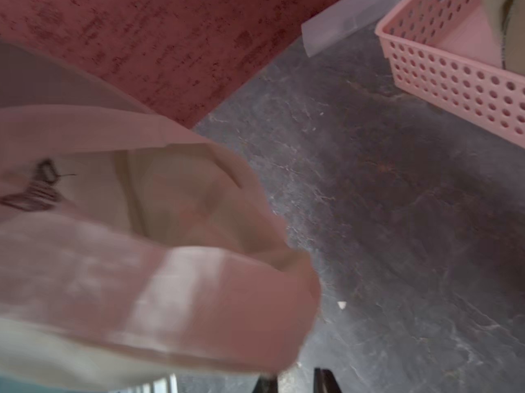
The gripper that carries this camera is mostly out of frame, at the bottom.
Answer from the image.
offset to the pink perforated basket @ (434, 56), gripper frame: right by 5.8 inches / up by 4.4 inches / forward by 10.8 inches
